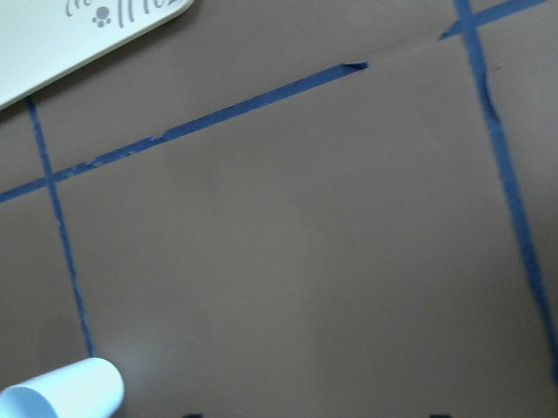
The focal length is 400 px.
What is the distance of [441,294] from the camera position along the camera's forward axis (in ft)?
0.997

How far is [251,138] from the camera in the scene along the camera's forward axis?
338 millimetres

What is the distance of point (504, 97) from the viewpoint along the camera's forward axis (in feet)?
0.945

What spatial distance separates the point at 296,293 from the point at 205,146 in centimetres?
14.7

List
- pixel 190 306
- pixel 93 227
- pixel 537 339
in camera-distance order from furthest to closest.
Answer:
1. pixel 93 227
2. pixel 190 306
3. pixel 537 339

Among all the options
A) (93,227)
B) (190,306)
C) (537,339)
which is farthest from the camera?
(93,227)

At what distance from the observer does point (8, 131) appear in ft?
1.330

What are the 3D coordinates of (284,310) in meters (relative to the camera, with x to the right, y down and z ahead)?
(0.004, 0.086, 0.336)

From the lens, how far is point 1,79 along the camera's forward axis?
40.2 centimetres

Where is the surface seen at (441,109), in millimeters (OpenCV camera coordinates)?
(120, -73, 299)

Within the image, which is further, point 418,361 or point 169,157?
point 169,157

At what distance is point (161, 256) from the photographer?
365mm

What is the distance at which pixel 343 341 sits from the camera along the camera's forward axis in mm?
324

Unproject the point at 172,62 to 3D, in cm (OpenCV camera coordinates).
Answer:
(-9.5, -12.8, 35.5)

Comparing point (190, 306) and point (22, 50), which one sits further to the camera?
point (22, 50)

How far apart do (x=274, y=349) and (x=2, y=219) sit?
0.308 m

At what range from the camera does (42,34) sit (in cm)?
38.9

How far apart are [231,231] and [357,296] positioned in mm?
117

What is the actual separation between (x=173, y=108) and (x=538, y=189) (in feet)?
0.968

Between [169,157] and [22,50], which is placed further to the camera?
[22,50]

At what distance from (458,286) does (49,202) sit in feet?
1.236

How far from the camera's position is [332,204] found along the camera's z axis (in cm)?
32.3

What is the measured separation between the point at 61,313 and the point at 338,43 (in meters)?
0.358
